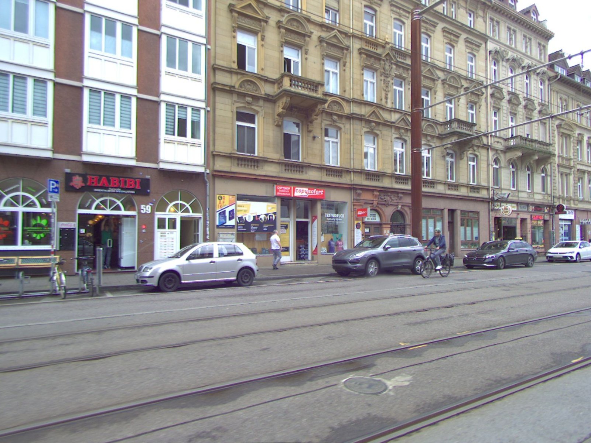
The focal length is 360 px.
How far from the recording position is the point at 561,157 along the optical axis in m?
34.7

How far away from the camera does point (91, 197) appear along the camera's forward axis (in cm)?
1487

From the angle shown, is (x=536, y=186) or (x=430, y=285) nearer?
(x=430, y=285)

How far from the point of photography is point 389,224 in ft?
74.4

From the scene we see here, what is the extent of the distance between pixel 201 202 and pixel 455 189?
60.2ft

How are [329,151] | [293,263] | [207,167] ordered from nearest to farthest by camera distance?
[207,167] < [293,263] < [329,151]

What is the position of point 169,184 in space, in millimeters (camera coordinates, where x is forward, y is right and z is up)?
(15406, -5391, 1536)

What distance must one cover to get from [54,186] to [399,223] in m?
18.4

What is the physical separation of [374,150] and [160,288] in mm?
15580

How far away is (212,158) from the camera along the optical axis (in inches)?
651

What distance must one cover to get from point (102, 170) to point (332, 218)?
11.5m

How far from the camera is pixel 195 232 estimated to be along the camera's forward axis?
54.5 ft

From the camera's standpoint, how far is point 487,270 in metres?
15.6

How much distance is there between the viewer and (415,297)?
8360 mm

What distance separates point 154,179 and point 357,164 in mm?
11214

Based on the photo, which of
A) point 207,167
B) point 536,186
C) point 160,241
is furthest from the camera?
point 536,186

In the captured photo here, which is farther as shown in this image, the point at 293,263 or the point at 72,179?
the point at 293,263

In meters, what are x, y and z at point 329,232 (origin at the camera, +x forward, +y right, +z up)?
(20.53, 1.90, -0.61)

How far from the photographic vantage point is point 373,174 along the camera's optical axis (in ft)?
70.9

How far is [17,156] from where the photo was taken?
496 inches

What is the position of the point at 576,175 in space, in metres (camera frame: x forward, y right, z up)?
(36.85, 27.79, 4.40)

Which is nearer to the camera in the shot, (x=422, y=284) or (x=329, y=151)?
(x=422, y=284)

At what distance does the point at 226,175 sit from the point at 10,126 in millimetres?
8069
